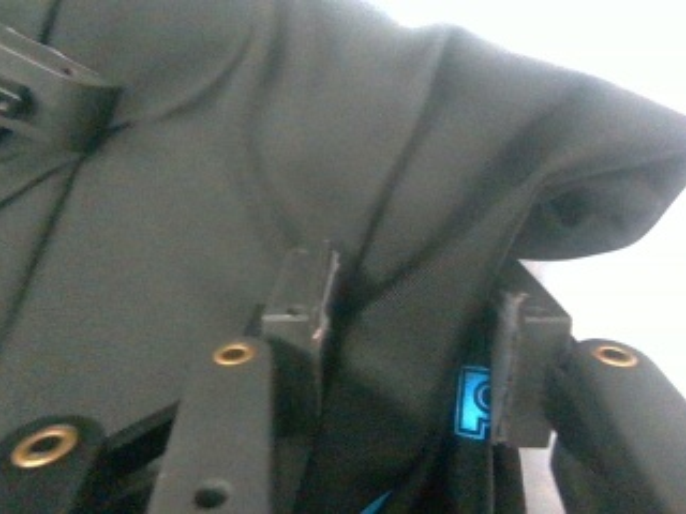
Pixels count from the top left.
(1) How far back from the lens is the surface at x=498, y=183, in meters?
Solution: approximately 0.096 m
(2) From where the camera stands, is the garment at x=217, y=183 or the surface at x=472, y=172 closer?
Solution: the surface at x=472, y=172
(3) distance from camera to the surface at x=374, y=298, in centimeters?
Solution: approximately 9.8 cm
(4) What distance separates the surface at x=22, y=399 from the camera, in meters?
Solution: approximately 0.128 m
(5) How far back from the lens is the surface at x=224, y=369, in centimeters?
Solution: approximately 6.6 cm
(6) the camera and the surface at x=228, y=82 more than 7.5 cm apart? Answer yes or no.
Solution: yes
